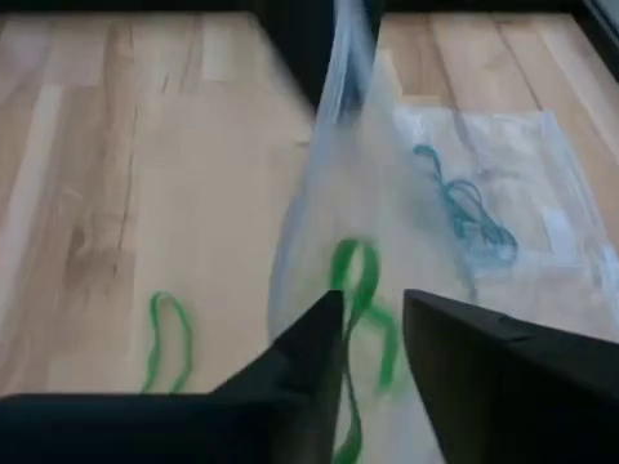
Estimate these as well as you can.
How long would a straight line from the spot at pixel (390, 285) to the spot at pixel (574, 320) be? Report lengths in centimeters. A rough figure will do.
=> 13 centimeters
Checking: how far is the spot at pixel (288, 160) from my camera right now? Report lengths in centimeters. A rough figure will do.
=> 33 centimeters
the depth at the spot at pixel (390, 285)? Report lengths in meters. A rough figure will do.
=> 0.28 meters
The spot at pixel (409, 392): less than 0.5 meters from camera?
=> Yes
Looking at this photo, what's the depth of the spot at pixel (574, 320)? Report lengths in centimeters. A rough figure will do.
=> 28 centimeters
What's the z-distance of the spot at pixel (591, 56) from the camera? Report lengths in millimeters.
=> 423 millimeters
